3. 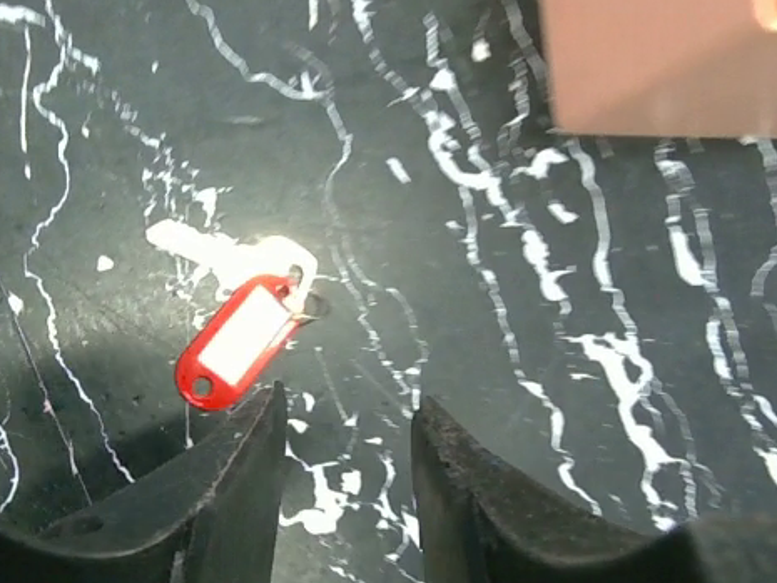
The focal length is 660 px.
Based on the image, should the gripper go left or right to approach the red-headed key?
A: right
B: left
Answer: B
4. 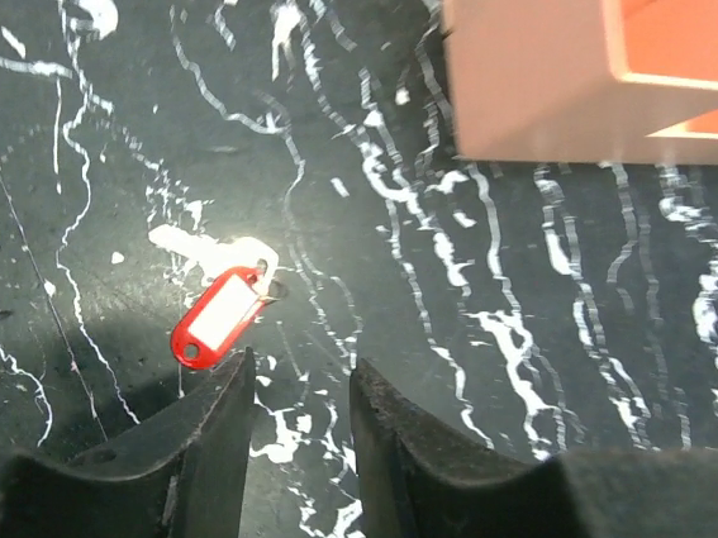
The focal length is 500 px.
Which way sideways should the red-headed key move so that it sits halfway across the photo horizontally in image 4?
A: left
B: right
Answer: B
